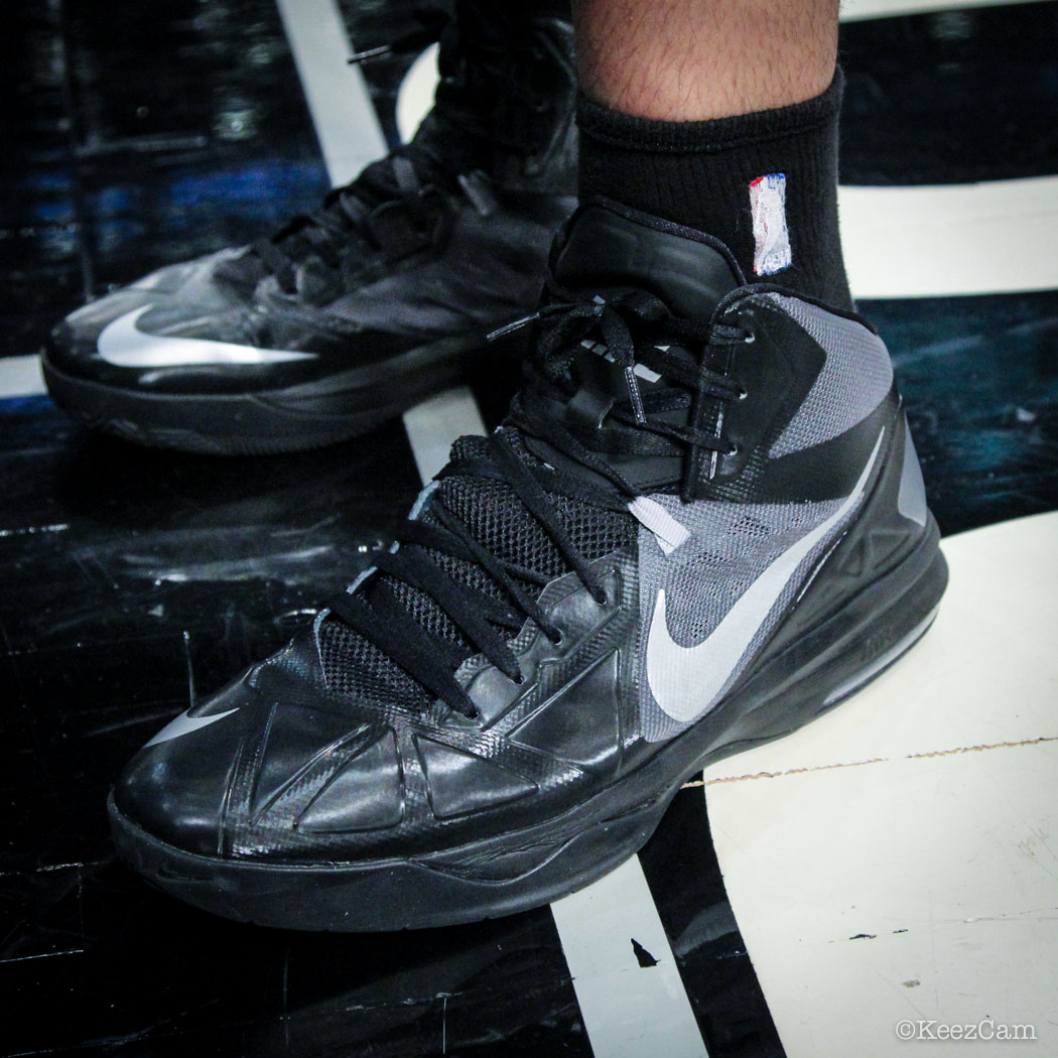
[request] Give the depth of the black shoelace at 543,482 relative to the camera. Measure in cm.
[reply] 71.8 cm
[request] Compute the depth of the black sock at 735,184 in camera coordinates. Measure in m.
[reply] 0.682 m
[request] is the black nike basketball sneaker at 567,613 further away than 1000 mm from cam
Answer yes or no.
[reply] no
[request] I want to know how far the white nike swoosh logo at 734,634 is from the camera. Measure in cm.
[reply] 72.1 cm
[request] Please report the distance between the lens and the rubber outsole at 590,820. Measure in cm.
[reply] 70.7 cm
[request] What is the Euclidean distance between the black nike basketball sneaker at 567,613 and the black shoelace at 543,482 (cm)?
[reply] 5.0 cm
